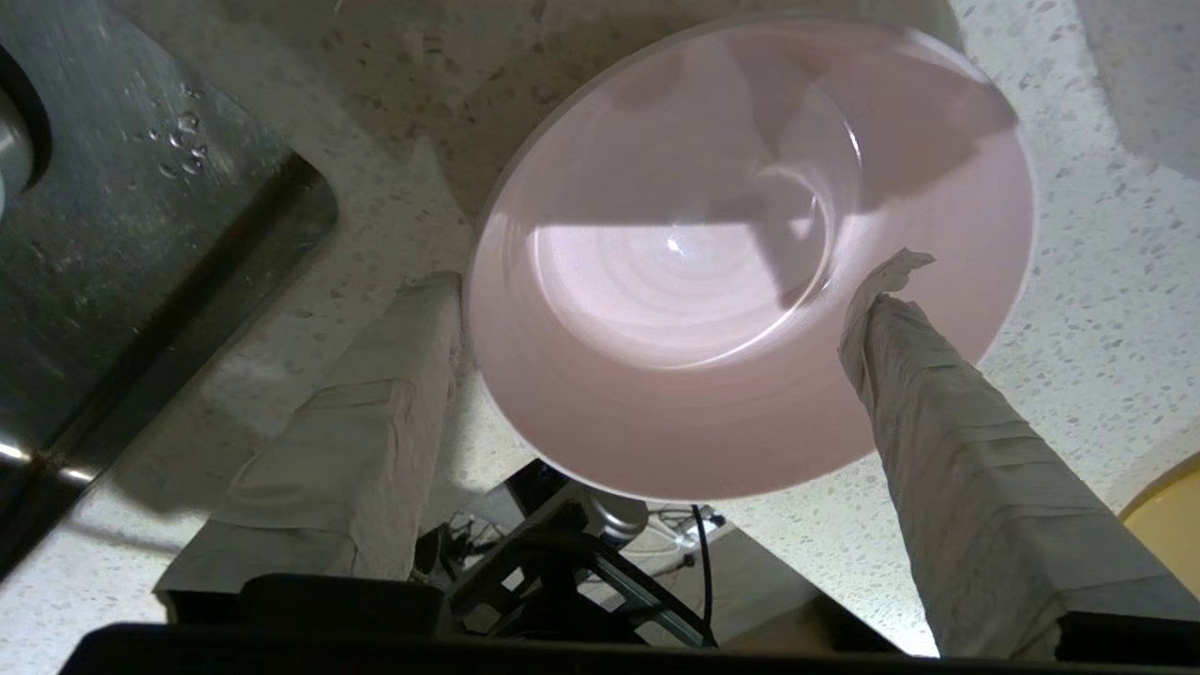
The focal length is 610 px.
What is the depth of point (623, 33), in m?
0.137
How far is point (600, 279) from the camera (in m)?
0.170
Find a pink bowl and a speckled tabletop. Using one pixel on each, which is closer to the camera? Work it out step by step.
Pink bowl: pixel (741, 253), depth: about 16.9 cm
Speckled tabletop: pixel (1106, 282), depth: about 19.2 cm
Compare the depths: 16.9 < 19.2
Closer to the camera: pink bowl
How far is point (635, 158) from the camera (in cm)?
15.1
